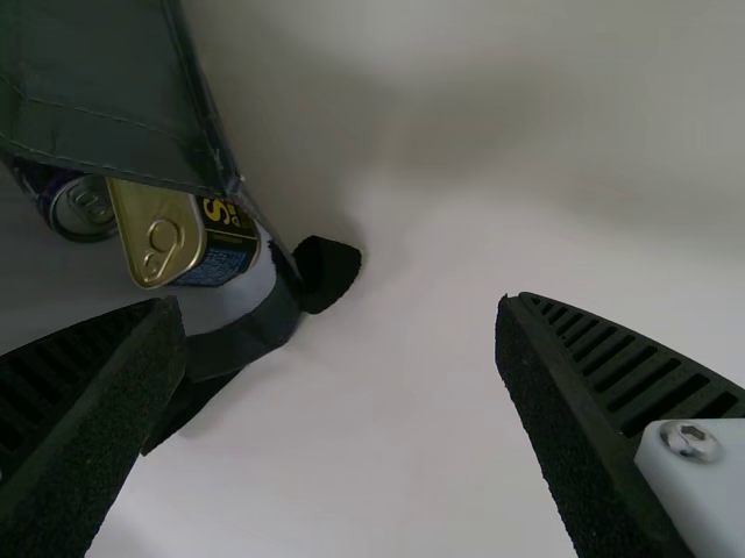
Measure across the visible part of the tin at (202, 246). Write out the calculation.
Actual size ≈ 7.4 cm
Opposite edges: (120, 231), (256, 257)
Apparent size = √((256 - 120)² + (257 - 231)²) = 138 px
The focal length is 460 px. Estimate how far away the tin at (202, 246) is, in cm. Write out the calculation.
Distance = focal length · actual size / apparent size = 460 · 7.4 / 138 = 24.7 cm
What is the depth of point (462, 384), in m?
0.217
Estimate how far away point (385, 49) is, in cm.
24.6
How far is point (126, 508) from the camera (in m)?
0.302
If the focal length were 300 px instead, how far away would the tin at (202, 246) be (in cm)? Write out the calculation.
Distance = focal length · actual size / apparent size = 300 · 7.4 / 138 = 16.1 cm
